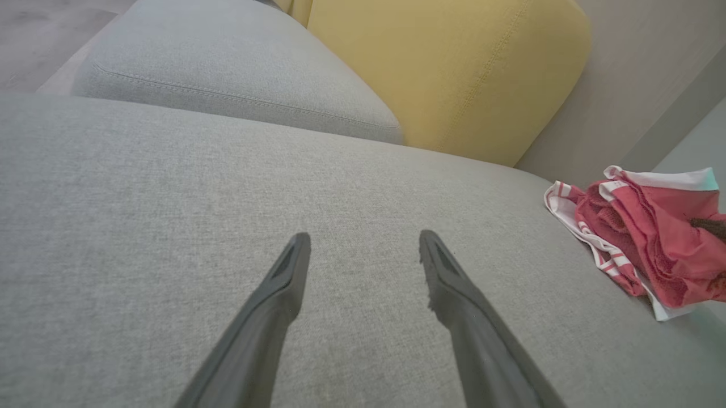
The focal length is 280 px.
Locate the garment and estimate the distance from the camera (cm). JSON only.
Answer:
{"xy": [664, 237], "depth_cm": 27.4}

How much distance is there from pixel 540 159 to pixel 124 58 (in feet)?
2.82

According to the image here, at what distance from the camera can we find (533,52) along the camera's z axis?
497 mm

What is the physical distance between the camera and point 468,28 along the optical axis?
51.8cm

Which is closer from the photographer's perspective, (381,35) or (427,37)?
(427,37)

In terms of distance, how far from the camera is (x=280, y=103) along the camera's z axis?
0.45 metres

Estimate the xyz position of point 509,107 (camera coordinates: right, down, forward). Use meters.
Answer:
(0.303, -0.225, 0.566)

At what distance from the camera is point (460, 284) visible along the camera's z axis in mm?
78

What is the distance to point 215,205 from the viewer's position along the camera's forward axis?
0.16m

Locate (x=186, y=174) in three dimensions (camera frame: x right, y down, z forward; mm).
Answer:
(-113, -27, 175)

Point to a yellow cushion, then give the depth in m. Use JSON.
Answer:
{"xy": [454, 74], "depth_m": 0.547}

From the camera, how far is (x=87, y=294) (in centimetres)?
10.4

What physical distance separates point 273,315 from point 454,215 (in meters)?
0.21

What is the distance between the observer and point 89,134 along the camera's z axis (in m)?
0.18

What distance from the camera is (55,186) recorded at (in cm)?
13.5

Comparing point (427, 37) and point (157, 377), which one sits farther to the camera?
point (427, 37)

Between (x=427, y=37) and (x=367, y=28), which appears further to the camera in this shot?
(x=367, y=28)

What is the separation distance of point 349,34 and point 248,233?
982mm
